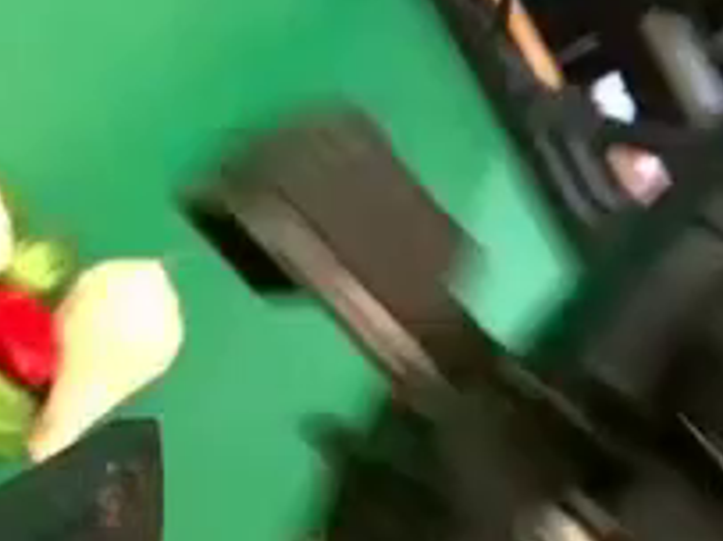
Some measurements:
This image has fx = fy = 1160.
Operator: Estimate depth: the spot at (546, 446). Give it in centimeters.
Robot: approximately 18 cm
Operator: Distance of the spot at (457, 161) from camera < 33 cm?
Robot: nope
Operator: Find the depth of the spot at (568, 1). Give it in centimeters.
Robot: approximately 107 cm
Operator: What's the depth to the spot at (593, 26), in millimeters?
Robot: approximately 1057 mm
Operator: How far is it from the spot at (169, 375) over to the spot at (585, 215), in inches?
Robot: approximately 18 in
